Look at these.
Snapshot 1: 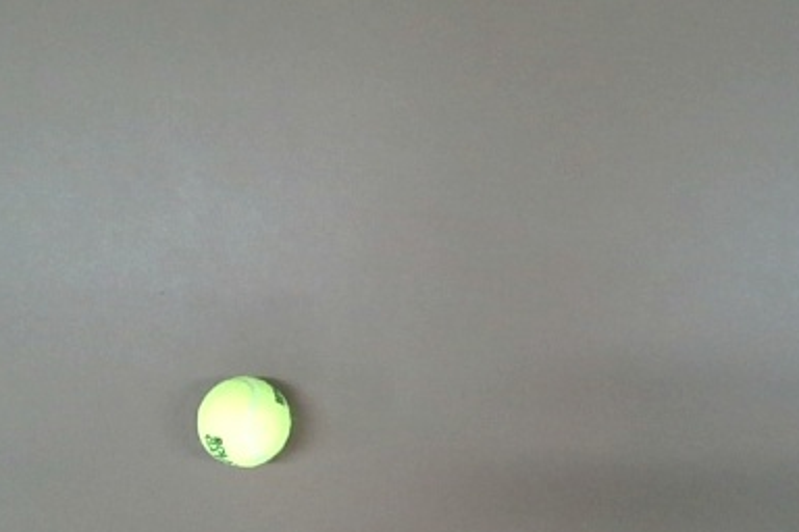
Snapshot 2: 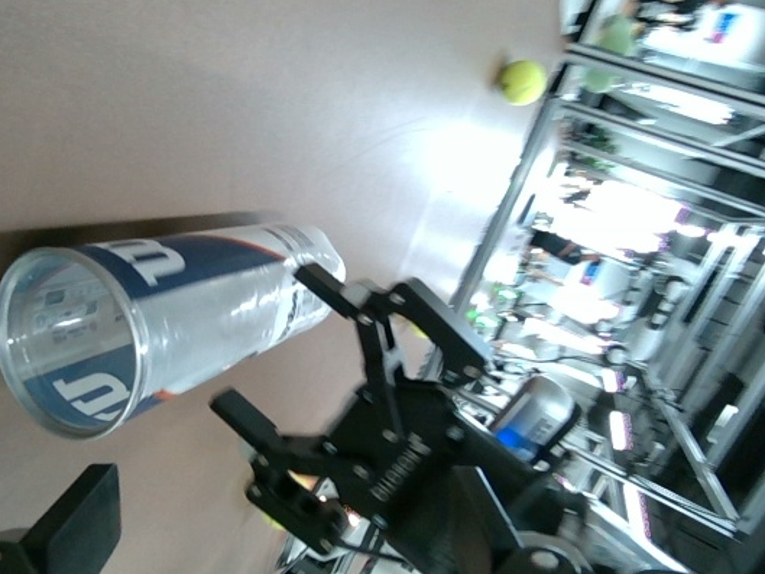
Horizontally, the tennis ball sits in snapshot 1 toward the left.
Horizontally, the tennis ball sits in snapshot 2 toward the right.
